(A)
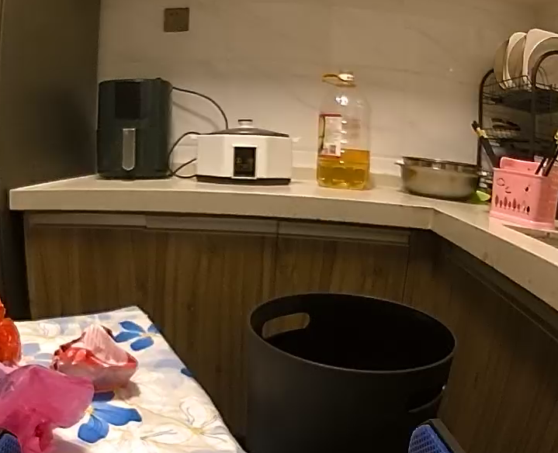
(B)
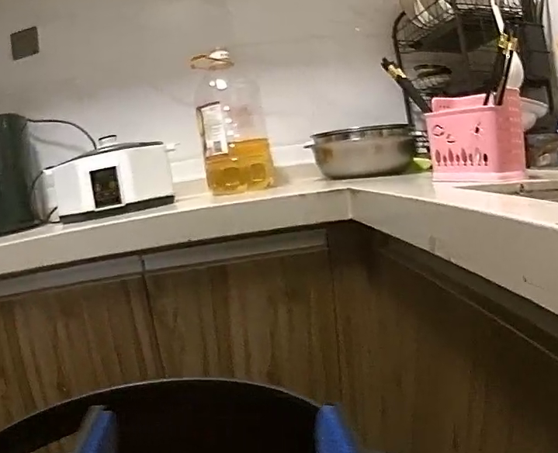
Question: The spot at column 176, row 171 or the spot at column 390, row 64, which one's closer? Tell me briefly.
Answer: The nearer one is the spot at column 390, row 64.

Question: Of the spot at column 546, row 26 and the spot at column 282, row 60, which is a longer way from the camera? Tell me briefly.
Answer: My answer is the spot at column 282, row 60.

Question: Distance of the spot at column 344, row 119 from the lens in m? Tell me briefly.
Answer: I'd say 1.27 m.

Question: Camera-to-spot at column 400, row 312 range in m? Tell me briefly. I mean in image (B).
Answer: Maybe 0.62 m.

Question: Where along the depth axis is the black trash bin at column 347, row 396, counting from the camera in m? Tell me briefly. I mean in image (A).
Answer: It's roughly 0.38 m from the lens.

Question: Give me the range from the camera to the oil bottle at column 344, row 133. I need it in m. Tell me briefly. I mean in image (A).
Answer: Maybe 1.31 m.

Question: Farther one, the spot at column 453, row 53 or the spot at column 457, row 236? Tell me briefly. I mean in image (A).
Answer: the spot at column 453, row 53

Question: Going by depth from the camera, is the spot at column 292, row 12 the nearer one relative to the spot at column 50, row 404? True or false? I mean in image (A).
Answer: false

